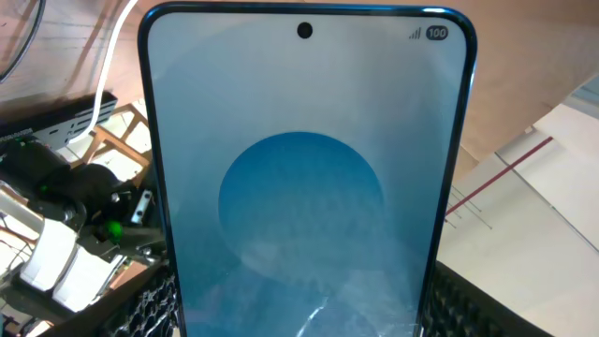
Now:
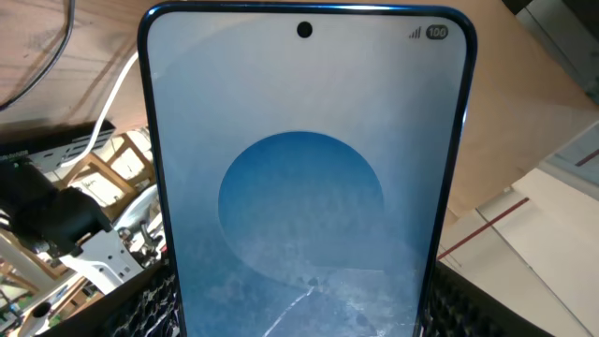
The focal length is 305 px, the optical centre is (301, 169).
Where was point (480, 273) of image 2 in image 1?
[500, 217]
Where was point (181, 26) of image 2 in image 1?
moved
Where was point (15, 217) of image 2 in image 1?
[31, 192]
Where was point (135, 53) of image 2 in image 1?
[122, 15]
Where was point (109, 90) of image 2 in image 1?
[102, 58]
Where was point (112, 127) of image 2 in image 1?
[114, 99]
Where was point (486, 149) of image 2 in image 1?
[506, 86]
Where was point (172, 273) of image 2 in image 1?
on the gripper
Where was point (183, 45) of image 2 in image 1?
moved
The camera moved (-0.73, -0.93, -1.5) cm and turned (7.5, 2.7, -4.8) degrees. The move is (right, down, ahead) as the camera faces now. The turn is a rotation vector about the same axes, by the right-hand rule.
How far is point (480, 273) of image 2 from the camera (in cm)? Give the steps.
In image 1: (500, 217)
Lens distortion: small
With the camera's turn undone = (500, 217) rotated by (-7.5, -2.7, 4.8) degrees = (480, 273)
Parallax in x = 480 - 480 = 0 px, too small to triangulate
Depth ≈ 254.9 cm
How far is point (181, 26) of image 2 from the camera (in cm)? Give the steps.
In image 1: it moved, so can't triangulate
Depth ≈ 6.9 cm
